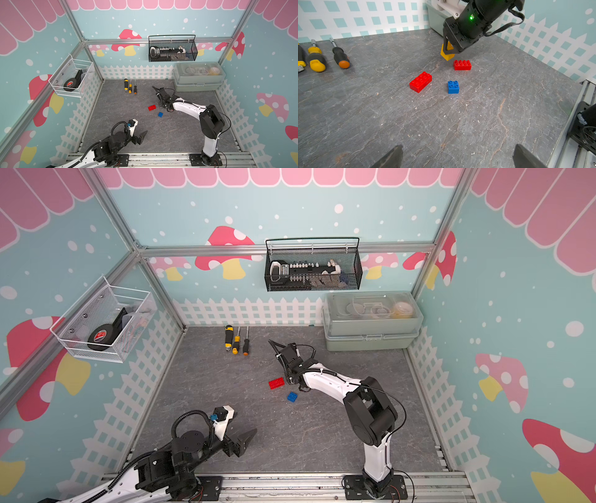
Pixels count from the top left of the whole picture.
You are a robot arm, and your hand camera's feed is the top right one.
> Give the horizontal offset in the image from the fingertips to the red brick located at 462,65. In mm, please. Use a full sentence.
Seen from the wrist camera, the red brick located at 462,65 is offset from the fingertips by 20 millimeters to the right.
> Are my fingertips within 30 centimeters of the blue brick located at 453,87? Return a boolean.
True
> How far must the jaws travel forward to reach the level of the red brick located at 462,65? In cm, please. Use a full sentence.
The remaining forward travel before the fingers are even with the red brick located at 462,65 is 34.0 centimeters.
